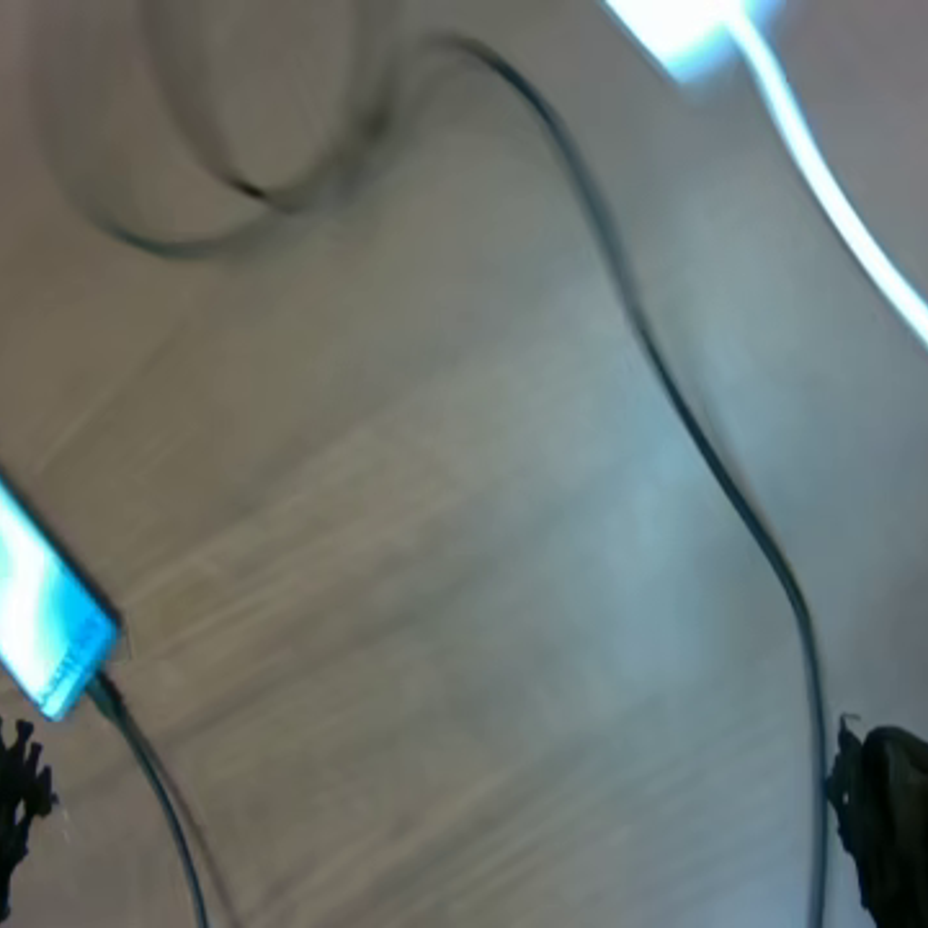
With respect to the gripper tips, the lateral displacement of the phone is twenty-three centimetres left.
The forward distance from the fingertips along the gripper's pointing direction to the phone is thirty-one centimetres.
